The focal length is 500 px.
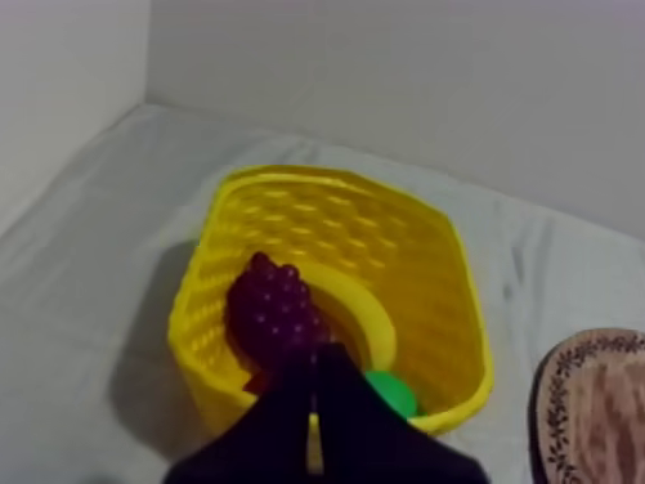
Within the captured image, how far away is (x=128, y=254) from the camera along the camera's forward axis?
0.438 m

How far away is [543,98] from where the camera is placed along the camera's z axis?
0.627m

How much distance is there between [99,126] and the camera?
0.592 metres

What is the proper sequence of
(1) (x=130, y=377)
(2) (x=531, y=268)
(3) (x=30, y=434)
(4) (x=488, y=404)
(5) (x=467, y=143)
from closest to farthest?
(3) (x=30, y=434), (1) (x=130, y=377), (4) (x=488, y=404), (2) (x=531, y=268), (5) (x=467, y=143)

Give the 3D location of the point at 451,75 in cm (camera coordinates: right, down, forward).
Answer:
(17.5, -22.5, 63.3)

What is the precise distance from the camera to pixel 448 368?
0.326 meters

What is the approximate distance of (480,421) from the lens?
382 mm

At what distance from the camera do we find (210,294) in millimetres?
329

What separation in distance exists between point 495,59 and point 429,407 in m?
0.484

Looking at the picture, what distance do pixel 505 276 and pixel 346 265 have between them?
214 millimetres

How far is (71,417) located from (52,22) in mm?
382

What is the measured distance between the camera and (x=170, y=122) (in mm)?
658

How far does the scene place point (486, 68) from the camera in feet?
2.033

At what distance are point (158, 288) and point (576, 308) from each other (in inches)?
17.83

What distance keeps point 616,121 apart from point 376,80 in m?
0.360

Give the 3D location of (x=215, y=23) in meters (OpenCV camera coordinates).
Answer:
(-0.147, -0.305, 0.637)

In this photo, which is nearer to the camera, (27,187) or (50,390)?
(50,390)

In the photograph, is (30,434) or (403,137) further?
(403,137)

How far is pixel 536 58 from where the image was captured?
598 mm

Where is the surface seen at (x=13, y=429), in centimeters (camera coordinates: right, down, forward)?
(-21.0, 12.8, 27.4)

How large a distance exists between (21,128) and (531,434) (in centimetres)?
56.0

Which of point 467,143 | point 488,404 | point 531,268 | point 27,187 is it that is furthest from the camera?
point 467,143

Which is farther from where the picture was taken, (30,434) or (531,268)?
(531,268)
